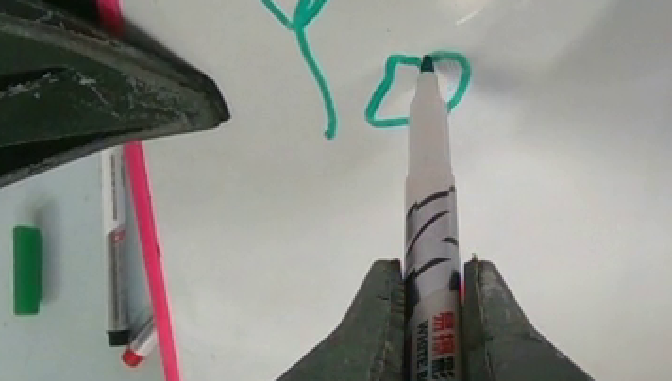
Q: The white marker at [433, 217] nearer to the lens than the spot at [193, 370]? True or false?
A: true
